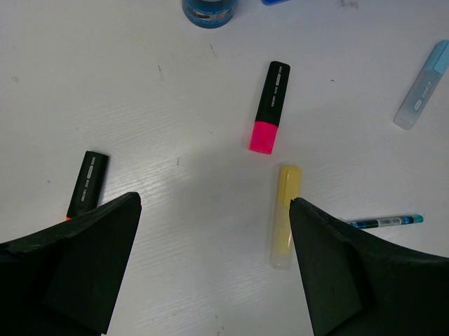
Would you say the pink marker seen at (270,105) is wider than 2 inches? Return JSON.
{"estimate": false}

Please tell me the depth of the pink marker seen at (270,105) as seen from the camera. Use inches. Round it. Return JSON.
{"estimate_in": 12}

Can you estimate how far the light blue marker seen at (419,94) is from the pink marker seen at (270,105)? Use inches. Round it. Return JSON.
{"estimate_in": 7}

